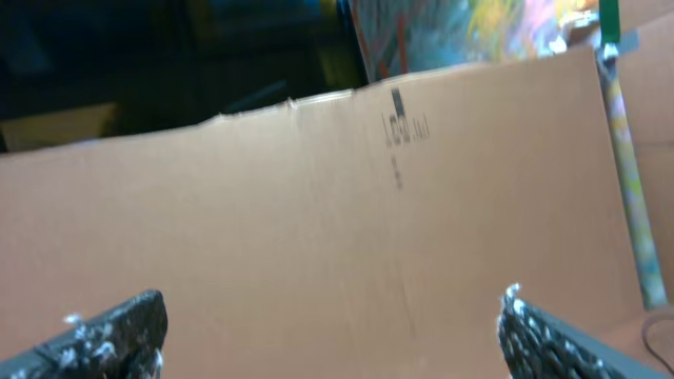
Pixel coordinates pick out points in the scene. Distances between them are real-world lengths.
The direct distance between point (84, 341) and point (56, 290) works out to 75 cm.
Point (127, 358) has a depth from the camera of 8 cm.
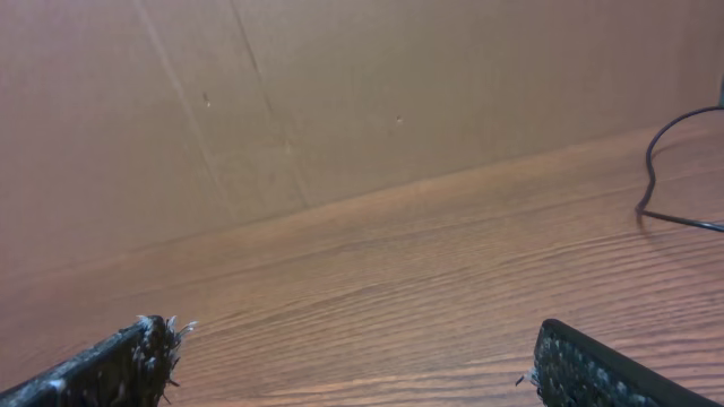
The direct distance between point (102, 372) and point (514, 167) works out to 59 cm.
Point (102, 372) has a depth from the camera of 7 cm.
